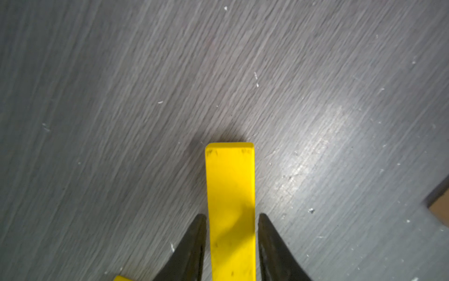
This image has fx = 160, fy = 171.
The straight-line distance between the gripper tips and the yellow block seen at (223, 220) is 0.8 centimeters.
